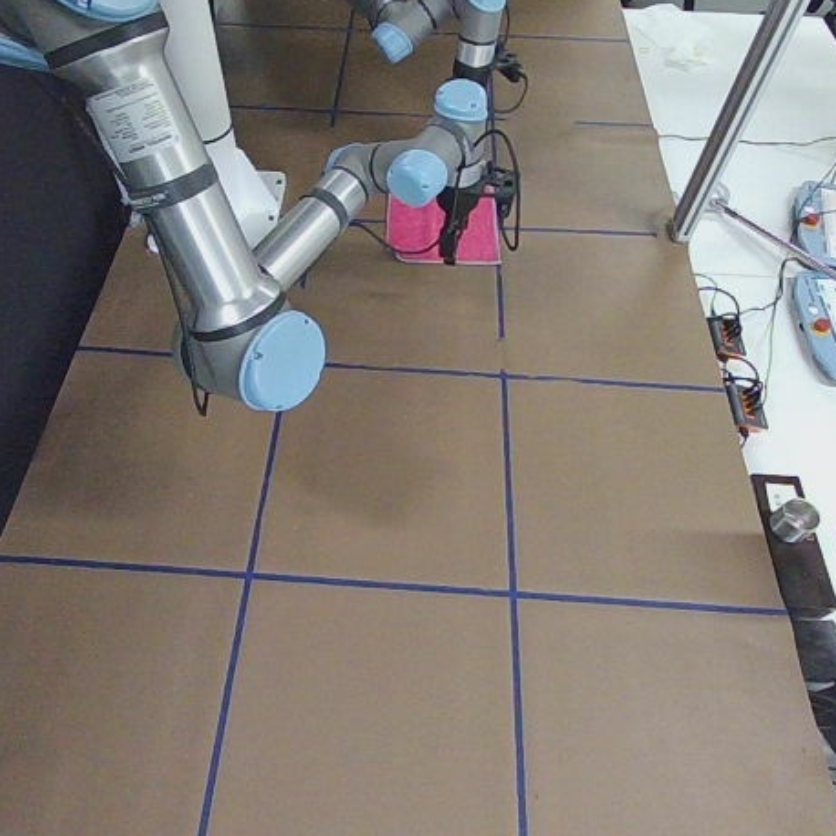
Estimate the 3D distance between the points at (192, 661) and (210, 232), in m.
0.613
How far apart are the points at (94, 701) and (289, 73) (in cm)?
156.0
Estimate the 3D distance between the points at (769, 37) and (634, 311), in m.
0.496
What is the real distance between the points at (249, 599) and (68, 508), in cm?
34.0
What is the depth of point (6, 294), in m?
1.168
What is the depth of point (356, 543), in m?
1.053
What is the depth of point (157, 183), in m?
0.654
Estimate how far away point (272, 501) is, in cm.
109.5
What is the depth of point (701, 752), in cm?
88.7
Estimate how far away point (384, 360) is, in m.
1.260
